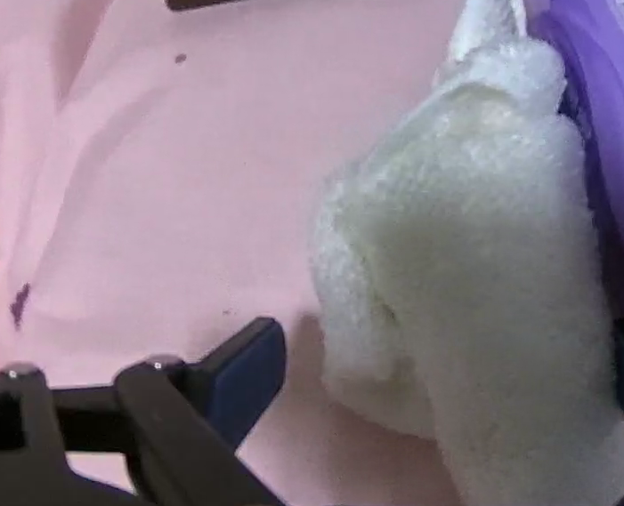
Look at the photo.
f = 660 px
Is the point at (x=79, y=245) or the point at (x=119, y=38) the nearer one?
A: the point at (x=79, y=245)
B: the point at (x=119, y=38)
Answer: A
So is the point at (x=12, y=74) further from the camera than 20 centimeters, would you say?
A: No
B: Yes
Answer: B
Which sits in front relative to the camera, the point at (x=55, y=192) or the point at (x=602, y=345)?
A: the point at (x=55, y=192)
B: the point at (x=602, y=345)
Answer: B
